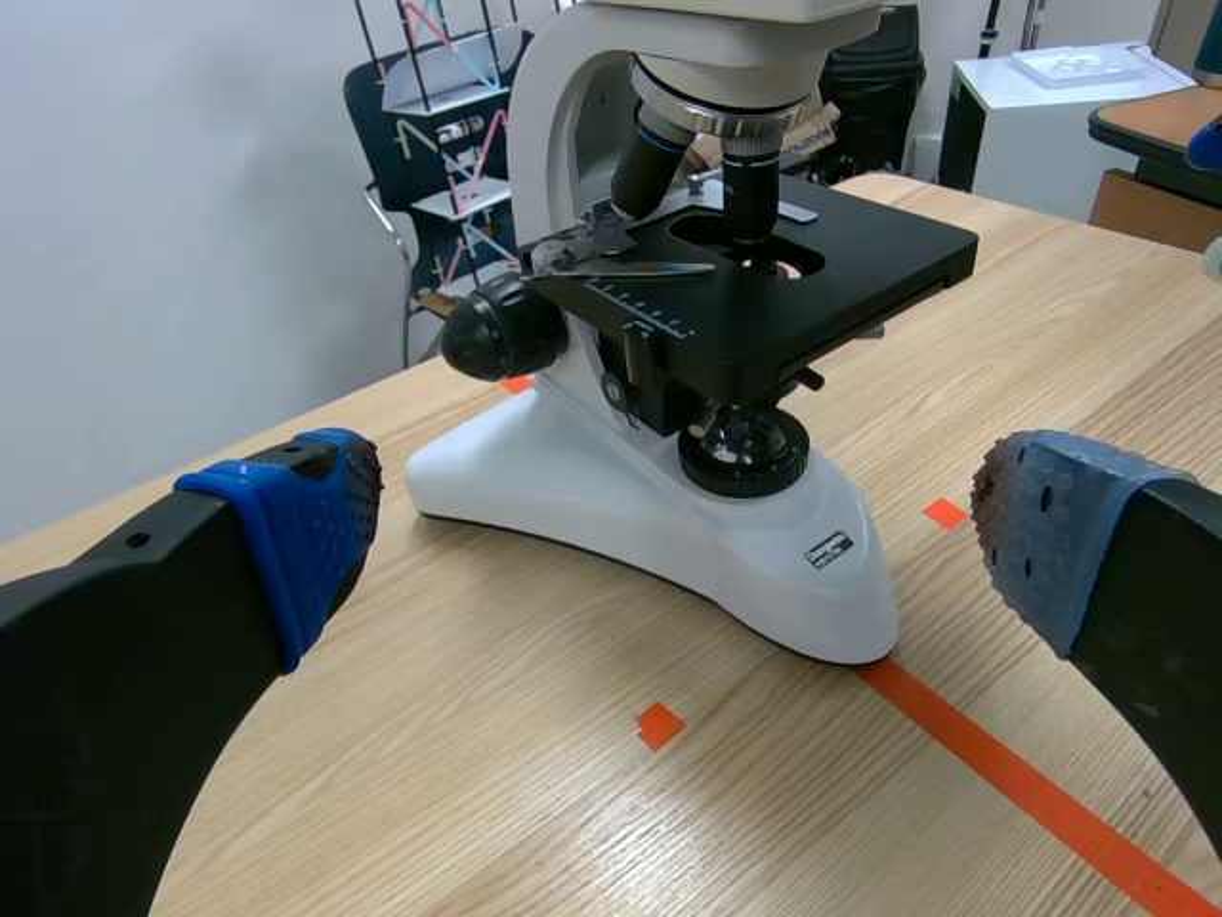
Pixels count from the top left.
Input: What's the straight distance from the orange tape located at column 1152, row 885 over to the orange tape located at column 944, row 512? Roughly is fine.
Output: 21 cm
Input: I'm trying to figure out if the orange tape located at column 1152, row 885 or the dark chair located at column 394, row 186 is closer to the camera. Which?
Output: The orange tape
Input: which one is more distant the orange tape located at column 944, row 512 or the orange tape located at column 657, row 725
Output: The orange tape located at column 944, row 512
